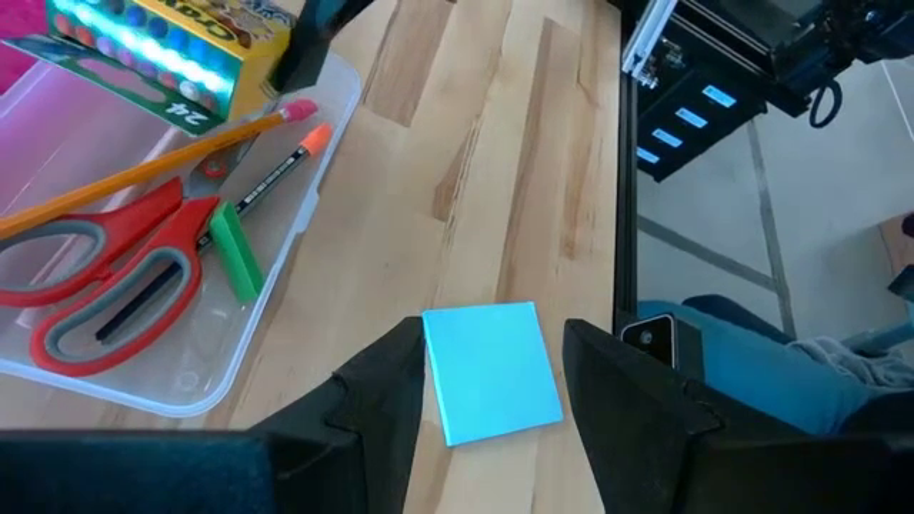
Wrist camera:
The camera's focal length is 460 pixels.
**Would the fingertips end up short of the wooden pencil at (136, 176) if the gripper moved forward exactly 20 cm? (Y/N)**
N

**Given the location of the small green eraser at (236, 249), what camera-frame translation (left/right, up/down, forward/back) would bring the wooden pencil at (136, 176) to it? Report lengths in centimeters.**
4.6 to the right, then 3.5 down, then 0.4 forward

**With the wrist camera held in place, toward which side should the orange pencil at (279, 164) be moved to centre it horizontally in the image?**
right

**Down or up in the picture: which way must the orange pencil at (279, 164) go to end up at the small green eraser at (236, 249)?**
down

